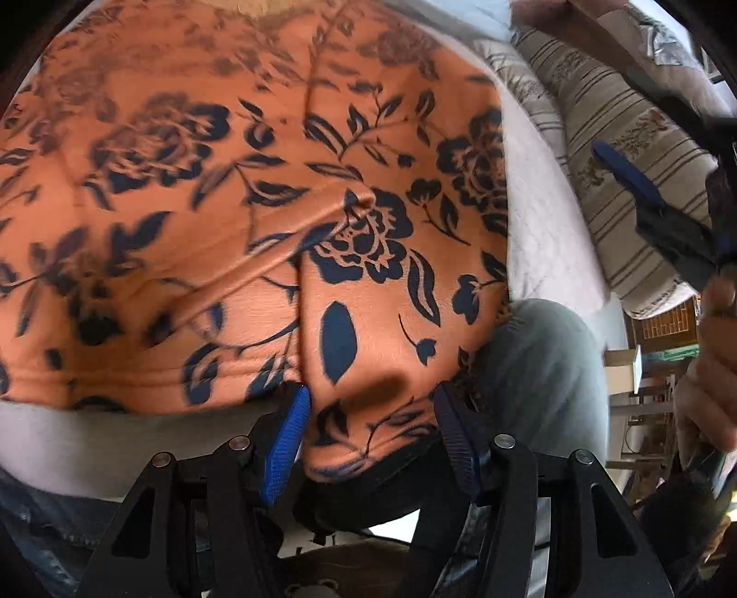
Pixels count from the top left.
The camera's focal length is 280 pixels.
Pick the nearer of point (x=279, y=426) and point (x=312, y=356). point (x=279, y=426)
Pick the nearer of point (x=517, y=104) and point (x=291, y=432). point (x=291, y=432)
Pick the nearer of point (x=297, y=412) and point (x=498, y=125). point (x=297, y=412)
Find the depth of point (x=505, y=513). Answer in centimetres. 4.3
Point (x=312, y=356) from point (x=279, y=426), distance? Answer in centimetres. 3.8
